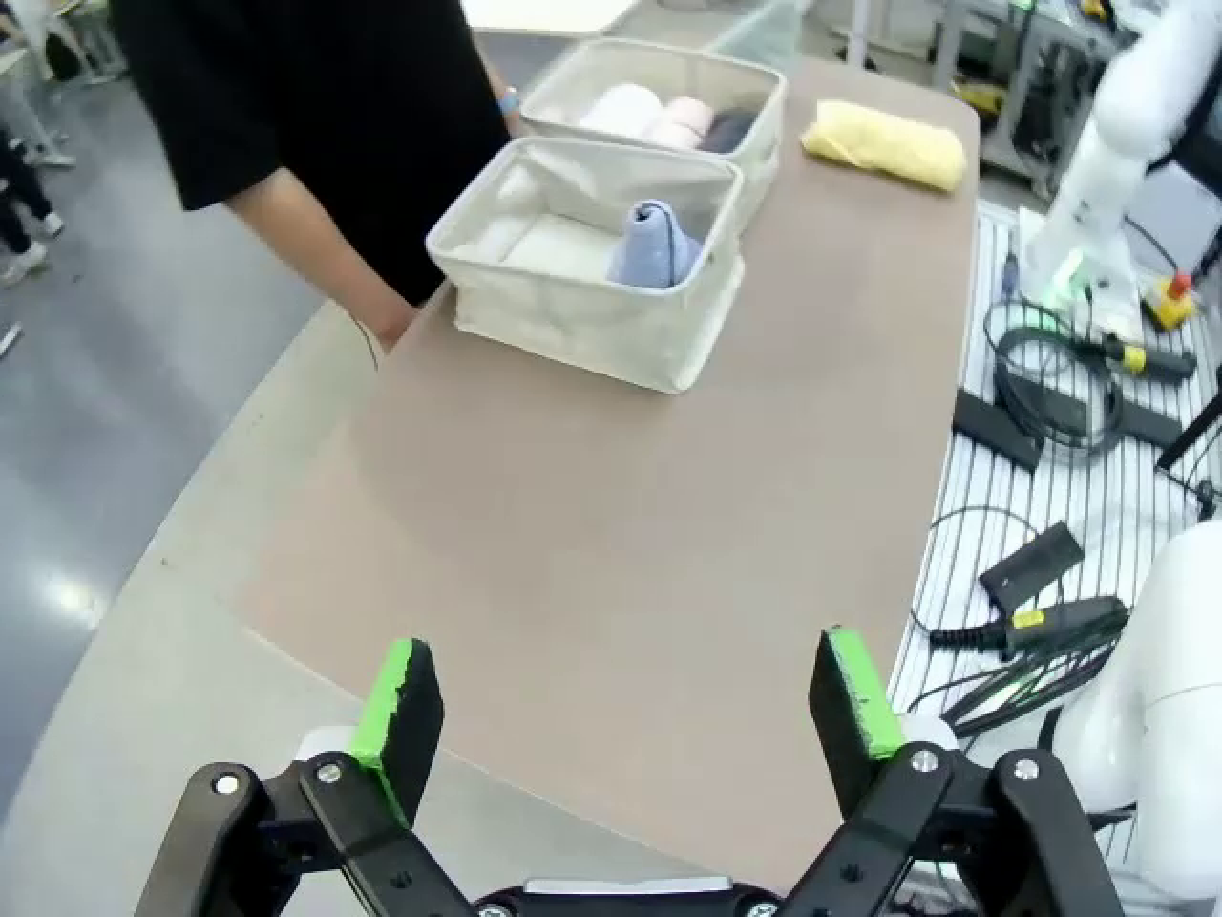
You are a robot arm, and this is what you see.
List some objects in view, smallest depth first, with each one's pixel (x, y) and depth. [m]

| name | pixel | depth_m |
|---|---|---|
| rolled blue cloth | [653, 251] | 0.555 |
| rolled dark gray towel | [730, 128] | 0.794 |
| white fabric storage bin | [526, 249] | 0.807 |
| rolled pink towel | [694, 113] | 0.820 |
| rolled yellow towel | [860, 136] | 0.822 |
| rolled white towel | [625, 109] | 0.824 |
| white fabric storage bin | [575, 81] | 0.845 |

